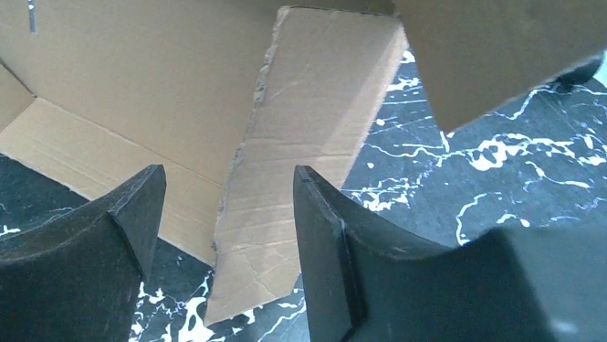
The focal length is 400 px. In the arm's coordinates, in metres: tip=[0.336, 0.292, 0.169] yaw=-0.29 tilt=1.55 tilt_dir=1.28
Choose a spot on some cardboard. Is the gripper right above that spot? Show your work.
Cardboard: at (80, 17)
Going straight down, the gripper lands at: (217, 292)
Gap right in the picture ≈ -0.099 m
Gap up in the picture ≈ 0.145 m
Picture right, in the arm's axes = (cos(yaw), sin(yaw)) = (cos(-0.29), sin(-0.29)) = (0.958, -0.286)
Picture up, in the arm's axes = (-sin(yaw), cos(yaw)) = (0.286, 0.958)
Move = gap right × picture right + gap up × picture up = -0.099 × (0.958, -0.286) + 0.145 × (0.286, 0.958) = (-0.053, 0.167) m
New position = tip + move = (0.336, 0.292) + (-0.053, 0.167) = (0.283, 0.459) m
Length of the move = √((-0.053)² + 0.167²) = 0.175 m
Lined up (within 0.02 m)? 0.175 ≥ 0.02, so no
